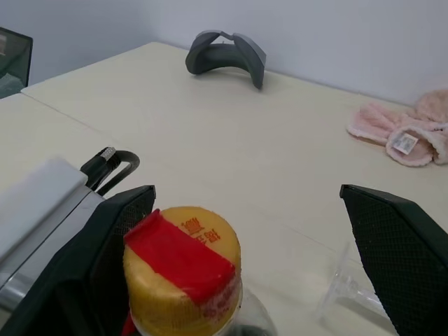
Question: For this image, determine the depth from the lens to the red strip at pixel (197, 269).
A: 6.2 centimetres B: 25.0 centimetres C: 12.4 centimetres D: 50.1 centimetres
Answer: A

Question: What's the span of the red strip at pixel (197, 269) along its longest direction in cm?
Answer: 2.7 centimetres

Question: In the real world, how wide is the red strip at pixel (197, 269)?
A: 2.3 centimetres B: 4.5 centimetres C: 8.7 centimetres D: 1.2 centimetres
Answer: D

